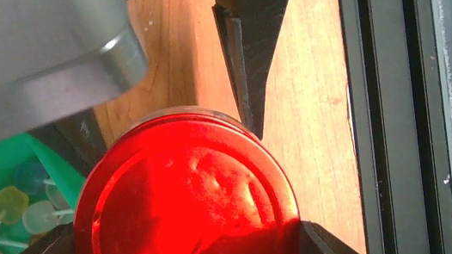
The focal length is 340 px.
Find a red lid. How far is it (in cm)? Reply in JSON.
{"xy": [186, 221], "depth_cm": 9.0}
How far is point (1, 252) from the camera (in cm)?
21.6
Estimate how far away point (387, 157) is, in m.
0.215
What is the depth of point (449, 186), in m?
0.213
